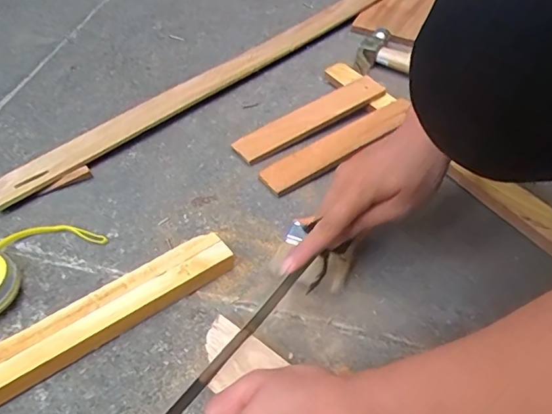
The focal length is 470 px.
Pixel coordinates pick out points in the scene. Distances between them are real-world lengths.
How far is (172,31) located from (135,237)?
1.529ft

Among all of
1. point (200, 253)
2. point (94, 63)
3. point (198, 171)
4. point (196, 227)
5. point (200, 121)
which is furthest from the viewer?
point (94, 63)

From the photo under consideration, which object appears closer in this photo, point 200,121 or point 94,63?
point 200,121

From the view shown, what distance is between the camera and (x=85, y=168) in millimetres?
543

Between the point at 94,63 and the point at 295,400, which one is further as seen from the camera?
the point at 94,63

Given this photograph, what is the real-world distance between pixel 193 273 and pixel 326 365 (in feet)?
0.463

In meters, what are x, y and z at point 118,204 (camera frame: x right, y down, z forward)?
(-0.176, -0.003, 0.521)

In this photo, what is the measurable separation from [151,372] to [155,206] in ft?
0.630

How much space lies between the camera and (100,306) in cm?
40.5

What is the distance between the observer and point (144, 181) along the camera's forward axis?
0.548 meters

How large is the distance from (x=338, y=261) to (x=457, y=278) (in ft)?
0.379

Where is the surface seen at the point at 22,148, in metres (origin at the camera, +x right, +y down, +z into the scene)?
(-0.324, -0.075, 0.586)

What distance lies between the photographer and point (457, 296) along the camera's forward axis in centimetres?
45.2

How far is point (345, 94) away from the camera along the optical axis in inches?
24.75

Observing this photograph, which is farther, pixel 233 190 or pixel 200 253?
pixel 233 190

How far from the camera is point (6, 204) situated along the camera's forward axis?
0.507 meters

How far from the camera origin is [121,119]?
0.601 m

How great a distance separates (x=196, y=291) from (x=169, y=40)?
1.668 feet

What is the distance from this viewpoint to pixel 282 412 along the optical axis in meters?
0.296

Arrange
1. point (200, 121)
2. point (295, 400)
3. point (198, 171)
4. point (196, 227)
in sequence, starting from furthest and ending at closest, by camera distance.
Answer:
point (200, 121)
point (198, 171)
point (196, 227)
point (295, 400)

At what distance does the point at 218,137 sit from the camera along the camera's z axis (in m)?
0.603

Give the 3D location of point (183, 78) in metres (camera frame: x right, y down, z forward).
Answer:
(-0.137, -0.189, 0.690)

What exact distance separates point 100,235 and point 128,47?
1.351ft
